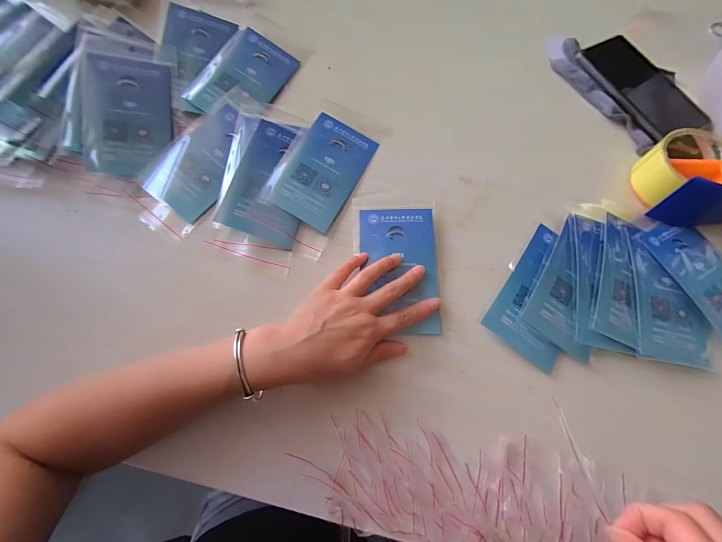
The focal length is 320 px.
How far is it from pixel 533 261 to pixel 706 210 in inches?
7.92

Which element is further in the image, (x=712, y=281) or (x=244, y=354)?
(x=712, y=281)

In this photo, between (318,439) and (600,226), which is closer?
(318,439)

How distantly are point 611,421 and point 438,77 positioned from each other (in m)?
0.558

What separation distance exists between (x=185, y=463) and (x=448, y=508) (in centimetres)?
22.9

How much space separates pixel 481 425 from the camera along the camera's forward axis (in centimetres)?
29.5

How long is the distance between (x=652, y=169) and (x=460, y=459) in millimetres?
362

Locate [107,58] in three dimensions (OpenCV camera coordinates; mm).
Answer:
(-296, -248, 368)

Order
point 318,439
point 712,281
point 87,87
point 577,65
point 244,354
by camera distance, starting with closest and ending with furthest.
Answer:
point 244,354 → point 318,439 → point 712,281 → point 87,87 → point 577,65

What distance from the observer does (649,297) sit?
1.022ft

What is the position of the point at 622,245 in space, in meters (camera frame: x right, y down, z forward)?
(0.273, -0.027, 0.330)

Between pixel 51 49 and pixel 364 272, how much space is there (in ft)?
1.552

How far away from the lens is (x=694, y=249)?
336mm

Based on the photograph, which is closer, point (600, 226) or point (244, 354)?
point (244, 354)

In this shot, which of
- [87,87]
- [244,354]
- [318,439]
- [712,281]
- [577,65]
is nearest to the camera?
[244,354]

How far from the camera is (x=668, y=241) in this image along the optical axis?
33.9 cm

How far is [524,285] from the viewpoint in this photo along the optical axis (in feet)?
1.046

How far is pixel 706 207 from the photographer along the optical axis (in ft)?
1.097

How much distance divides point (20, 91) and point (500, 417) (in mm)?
618

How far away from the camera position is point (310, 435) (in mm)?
291

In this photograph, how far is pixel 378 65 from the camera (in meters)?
0.520

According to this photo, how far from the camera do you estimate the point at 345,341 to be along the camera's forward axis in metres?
0.278

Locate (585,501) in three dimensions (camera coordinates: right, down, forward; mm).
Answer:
(193, 197, 270)
